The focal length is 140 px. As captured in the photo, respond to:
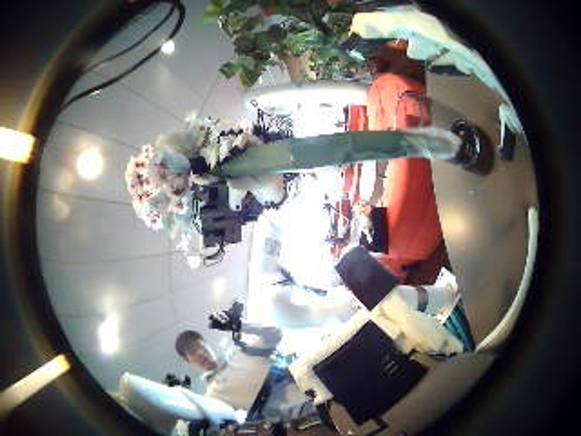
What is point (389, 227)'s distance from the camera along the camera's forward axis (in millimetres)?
874

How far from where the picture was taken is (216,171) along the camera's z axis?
184 mm

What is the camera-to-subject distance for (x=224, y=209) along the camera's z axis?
0.186 meters

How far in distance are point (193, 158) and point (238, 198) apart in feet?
0.328

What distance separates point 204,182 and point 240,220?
8.1cm

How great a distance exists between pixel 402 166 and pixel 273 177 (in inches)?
39.00

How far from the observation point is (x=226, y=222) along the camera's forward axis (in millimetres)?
193

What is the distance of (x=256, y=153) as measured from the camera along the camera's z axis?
0.510ft

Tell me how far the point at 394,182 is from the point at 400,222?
0.294 metres

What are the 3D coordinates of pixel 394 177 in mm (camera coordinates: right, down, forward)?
(807, -277, 820)

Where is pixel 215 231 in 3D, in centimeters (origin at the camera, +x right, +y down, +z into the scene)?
(-10.5, 2.5, 19.2)

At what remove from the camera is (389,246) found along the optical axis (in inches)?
34.59

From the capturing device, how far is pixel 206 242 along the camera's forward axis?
7.36 inches

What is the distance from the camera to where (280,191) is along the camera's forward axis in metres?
0.203

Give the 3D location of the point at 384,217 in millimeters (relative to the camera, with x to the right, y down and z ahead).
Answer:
(782, 19, 942)

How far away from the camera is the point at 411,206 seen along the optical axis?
0.715m
